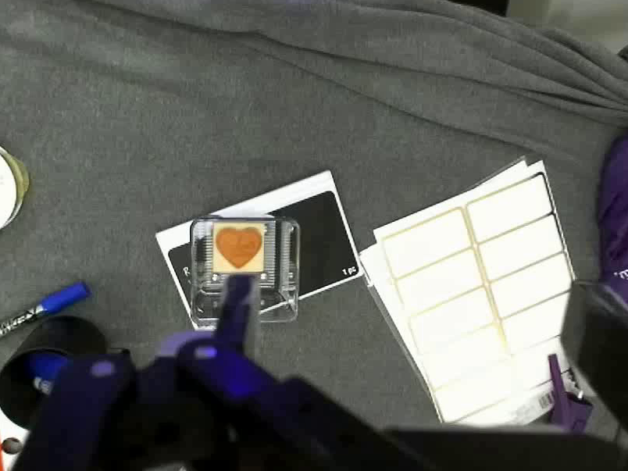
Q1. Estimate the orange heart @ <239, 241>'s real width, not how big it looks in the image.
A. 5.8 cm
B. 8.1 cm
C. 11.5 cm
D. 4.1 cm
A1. D. 4.1 cm

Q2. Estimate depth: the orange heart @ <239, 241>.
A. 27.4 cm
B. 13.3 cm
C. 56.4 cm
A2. C. 56.4 cm

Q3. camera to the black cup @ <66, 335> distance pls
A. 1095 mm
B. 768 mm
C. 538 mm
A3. C. 538 mm

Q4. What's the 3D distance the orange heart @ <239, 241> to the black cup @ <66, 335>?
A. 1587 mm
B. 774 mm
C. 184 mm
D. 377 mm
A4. C. 184 mm

